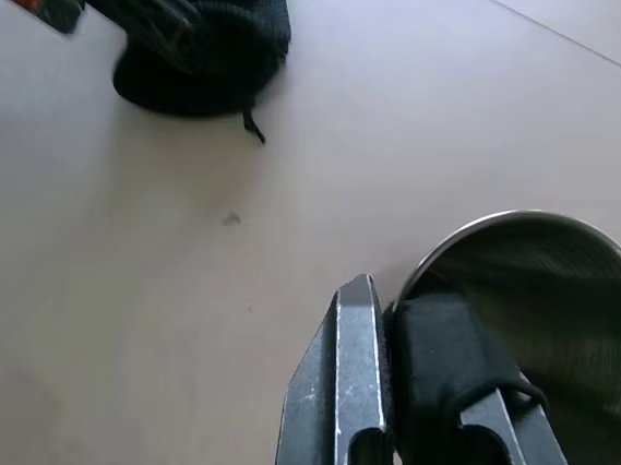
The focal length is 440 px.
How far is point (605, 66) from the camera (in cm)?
24.6
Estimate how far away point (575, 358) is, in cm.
12.0
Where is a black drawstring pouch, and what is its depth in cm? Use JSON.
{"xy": [241, 48], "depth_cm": 22.4}
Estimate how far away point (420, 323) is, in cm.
7.3
